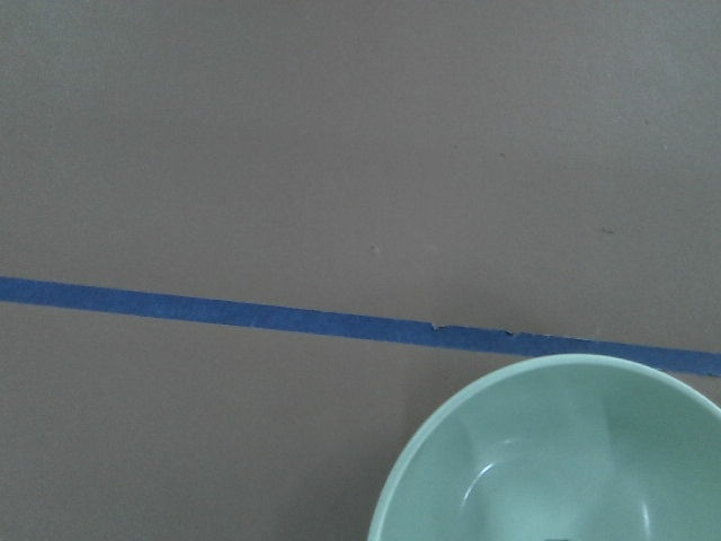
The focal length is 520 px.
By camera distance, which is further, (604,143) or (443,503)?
(604,143)

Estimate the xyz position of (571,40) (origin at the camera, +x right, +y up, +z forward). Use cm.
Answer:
(9.6, 10.6, 23.8)

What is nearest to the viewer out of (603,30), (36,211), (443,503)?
(443,503)

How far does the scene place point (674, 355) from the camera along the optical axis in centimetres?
21.7

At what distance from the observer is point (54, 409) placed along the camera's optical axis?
0.205m

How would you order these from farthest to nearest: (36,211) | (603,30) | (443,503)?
(603,30)
(36,211)
(443,503)

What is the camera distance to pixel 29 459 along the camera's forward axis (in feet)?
0.663

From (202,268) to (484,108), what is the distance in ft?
0.460

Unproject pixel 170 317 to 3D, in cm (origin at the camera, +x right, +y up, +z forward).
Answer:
(-7.7, -1.8, 21.2)

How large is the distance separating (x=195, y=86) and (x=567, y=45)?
0.167 meters

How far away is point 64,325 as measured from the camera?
21.0 centimetres

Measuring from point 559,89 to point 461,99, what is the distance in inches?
1.76

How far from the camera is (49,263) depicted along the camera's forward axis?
0.701ft

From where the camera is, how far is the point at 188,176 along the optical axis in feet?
0.726

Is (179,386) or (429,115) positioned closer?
(179,386)

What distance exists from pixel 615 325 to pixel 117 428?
20.5 centimetres

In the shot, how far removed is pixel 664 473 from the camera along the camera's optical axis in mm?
197

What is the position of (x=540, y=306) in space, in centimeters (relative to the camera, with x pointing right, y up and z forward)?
(7.5, -1.3, 21.8)

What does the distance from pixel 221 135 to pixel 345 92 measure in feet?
0.187

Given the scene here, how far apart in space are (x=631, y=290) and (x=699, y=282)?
30mm

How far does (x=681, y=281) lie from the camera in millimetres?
222

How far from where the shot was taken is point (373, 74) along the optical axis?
0.760 feet

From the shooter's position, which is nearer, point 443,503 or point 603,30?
point 443,503
